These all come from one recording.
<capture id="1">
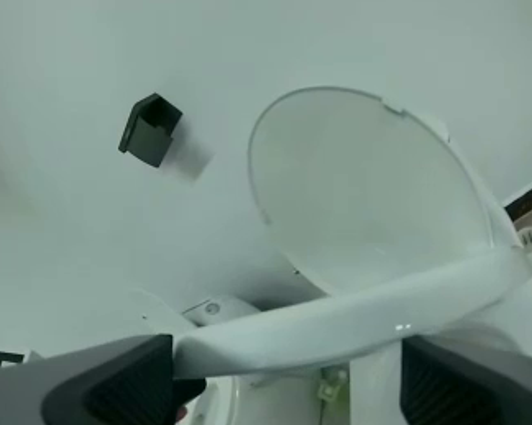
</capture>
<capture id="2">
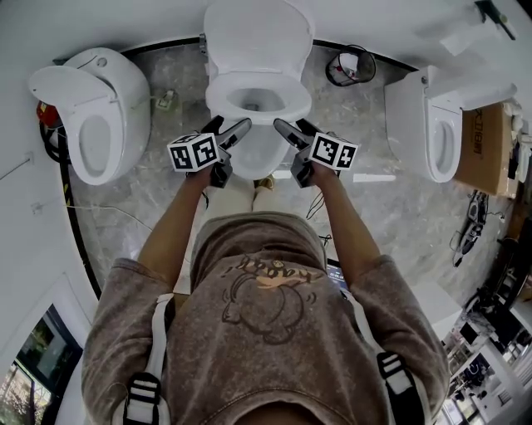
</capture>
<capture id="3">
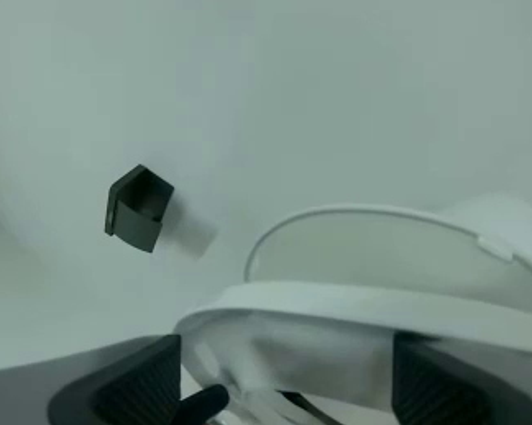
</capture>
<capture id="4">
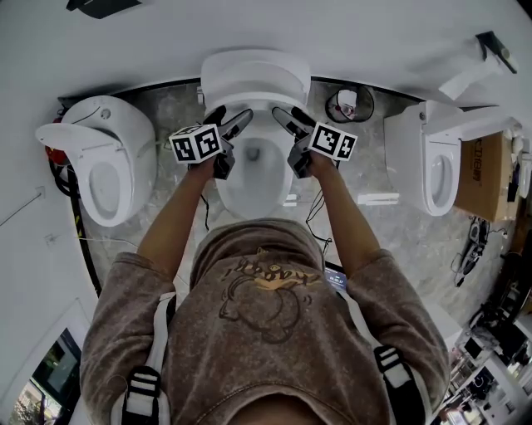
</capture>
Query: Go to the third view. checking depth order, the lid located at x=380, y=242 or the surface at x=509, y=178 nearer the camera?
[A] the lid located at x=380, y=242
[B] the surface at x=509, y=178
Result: [A] the lid located at x=380, y=242
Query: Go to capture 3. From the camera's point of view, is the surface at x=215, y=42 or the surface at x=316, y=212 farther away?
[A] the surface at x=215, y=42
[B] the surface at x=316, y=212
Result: [A] the surface at x=215, y=42
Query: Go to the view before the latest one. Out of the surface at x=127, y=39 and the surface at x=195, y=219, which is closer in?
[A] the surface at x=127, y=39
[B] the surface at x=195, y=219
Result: [A] the surface at x=127, y=39
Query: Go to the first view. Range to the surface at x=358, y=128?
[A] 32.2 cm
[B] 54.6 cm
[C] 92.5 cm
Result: [A] 32.2 cm
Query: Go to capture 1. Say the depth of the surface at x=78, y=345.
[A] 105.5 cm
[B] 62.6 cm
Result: [A] 105.5 cm
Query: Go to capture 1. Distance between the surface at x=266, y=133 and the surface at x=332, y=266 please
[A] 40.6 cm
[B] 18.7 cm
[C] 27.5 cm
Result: [C] 27.5 cm
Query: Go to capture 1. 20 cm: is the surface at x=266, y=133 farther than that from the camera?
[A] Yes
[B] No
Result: [A] Yes
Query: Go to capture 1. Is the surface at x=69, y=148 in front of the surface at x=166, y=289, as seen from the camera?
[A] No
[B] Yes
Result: [B] Yes
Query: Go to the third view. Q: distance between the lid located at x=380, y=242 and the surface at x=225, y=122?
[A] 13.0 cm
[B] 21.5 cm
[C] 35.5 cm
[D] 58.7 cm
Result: [C] 35.5 cm
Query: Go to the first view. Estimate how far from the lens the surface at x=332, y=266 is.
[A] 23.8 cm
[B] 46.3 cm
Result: [B] 46.3 cm
